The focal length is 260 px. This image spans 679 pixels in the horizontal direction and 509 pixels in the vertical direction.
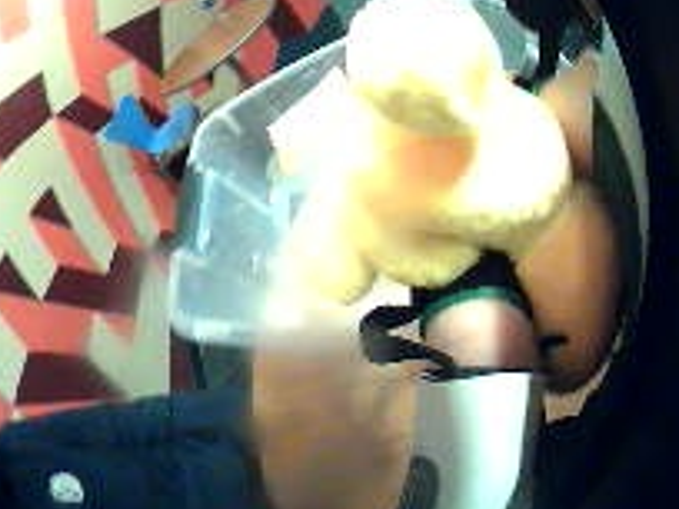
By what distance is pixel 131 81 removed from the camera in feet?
3.917

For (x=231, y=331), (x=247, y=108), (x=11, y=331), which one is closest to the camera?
(x=231, y=331)

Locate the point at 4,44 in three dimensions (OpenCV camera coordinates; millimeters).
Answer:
(-1656, -1195, 233)

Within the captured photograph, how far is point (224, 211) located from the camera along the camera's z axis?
0.297 meters

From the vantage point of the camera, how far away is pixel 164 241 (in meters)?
1.607

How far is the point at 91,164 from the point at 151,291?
964mm

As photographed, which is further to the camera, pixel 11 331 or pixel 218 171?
pixel 11 331

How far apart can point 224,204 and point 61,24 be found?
1.999 meters

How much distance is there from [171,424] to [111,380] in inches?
38.02

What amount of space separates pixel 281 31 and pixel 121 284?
266.4cm

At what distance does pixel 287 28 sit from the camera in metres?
1.994

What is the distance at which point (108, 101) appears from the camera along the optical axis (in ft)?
3.570

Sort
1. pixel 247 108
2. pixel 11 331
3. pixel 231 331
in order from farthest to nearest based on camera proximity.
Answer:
1. pixel 11 331
2. pixel 247 108
3. pixel 231 331

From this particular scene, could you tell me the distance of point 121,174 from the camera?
1.285 m

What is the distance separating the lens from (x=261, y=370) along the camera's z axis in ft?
1.092

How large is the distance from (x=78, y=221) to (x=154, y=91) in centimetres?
129.8

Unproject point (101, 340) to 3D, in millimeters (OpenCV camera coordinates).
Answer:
(-1075, 501, 872)

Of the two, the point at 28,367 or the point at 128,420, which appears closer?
the point at 128,420

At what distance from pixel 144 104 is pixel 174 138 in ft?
2.591

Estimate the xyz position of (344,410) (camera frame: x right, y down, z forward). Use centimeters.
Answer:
(2.1, 18.0, 29.7)

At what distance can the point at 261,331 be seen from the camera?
177mm

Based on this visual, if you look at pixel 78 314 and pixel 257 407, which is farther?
pixel 78 314

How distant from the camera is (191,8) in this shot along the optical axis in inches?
49.33
